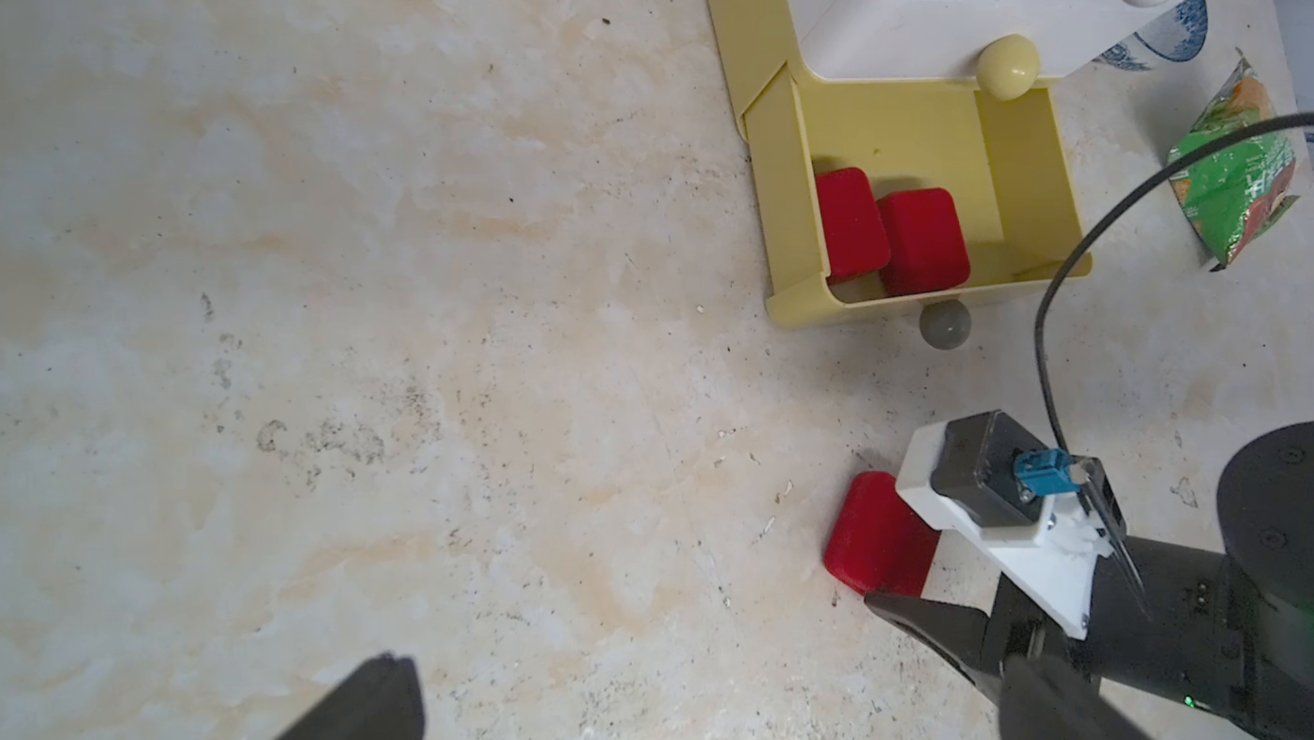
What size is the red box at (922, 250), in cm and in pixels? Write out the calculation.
Actual size ≈ 5.6 cm
Opposite edges: (915, 189), (928, 291)
Size in the image = √((928 − 915)² + (291 − 189)²) = 103 px
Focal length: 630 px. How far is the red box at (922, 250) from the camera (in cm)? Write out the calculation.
Depth = focal length × actual size ÷ size in the image = 630 × 5.6 ÷ 103 = 34.3 cm
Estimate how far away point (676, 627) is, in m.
0.306
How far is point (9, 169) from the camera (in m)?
0.241
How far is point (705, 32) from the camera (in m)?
0.378
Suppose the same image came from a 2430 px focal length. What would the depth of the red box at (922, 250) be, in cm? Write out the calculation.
Depth = focal length × actual size ÷ size in the image = 2430 × 5.6 ÷ 103 = 132.1 cm
